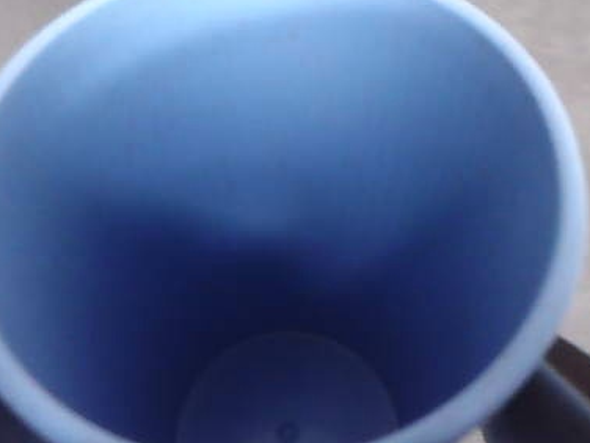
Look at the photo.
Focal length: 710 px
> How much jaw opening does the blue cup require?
About 0.071 meters.
